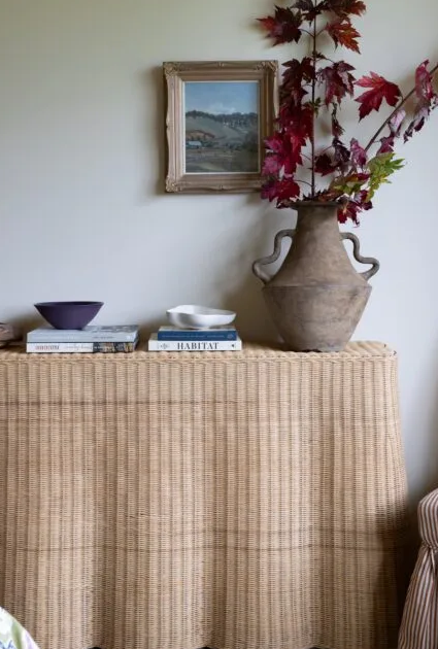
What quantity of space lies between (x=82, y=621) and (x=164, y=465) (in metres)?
0.50

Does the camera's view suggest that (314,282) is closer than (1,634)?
No

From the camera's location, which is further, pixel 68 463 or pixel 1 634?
pixel 68 463

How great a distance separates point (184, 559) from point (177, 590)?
0.09 meters

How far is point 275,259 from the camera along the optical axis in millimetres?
2643

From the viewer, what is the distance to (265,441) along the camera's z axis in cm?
246

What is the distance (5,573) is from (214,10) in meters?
1.83

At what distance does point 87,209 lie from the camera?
2799 millimetres

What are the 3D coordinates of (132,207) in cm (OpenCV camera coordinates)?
(-28, -38, 280)

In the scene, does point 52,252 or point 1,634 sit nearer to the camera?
point 1,634

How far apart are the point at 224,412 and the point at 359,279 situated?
0.56 metres

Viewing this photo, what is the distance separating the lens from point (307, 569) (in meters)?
2.48

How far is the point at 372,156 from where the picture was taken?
2.74 metres

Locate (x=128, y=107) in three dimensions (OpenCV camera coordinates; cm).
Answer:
(-30, -71, 277)

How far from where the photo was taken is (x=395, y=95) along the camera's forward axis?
266 cm

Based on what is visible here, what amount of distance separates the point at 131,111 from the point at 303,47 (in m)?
0.60

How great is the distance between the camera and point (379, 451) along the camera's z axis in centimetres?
245

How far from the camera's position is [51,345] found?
2.52 m

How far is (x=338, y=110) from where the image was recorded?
8.96 feet

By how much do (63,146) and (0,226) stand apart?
330 mm

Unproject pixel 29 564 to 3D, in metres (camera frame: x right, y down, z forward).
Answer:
(-0.53, 0.67, 2.50)
